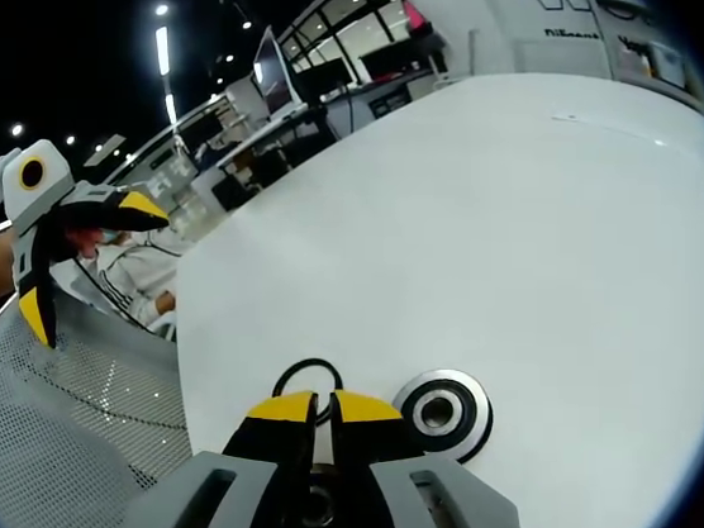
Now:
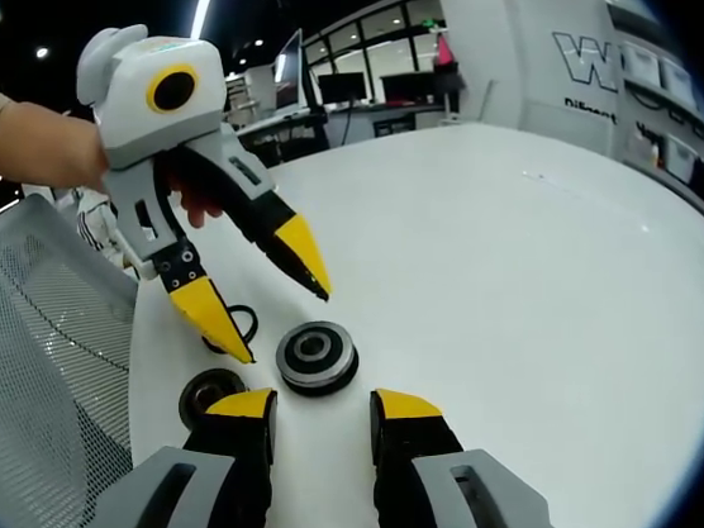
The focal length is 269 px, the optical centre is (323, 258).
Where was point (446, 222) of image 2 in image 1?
[509, 193]
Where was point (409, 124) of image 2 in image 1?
[404, 96]
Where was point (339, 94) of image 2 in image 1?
[326, 84]
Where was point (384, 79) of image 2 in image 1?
[363, 58]
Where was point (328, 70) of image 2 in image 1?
[306, 65]
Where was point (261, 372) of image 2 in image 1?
hidden
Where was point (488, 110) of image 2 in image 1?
[477, 62]
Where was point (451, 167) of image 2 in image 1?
[479, 128]
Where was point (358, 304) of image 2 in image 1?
[461, 326]
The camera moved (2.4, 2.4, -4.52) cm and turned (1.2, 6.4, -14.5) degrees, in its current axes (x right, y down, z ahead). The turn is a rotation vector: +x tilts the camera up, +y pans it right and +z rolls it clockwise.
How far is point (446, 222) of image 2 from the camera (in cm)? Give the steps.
In image 1: (509, 193)
Lens distortion: too large to triangulate
Estimated depth ≈ 25.2 cm
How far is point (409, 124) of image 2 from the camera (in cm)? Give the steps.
In image 1: (404, 96)
Lens distortion: too large to triangulate
Estimated depth ≈ 193.6 cm
